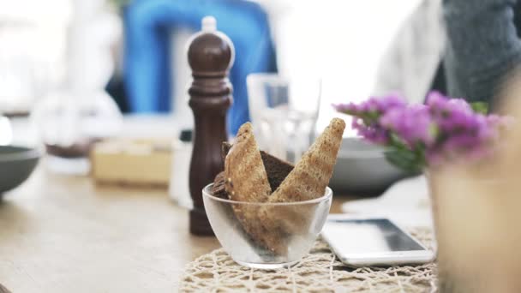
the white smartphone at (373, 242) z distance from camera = 89.2 centimetres.
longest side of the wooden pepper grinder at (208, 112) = 21.4 centimetres.
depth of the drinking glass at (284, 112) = 107.7 centimetres.
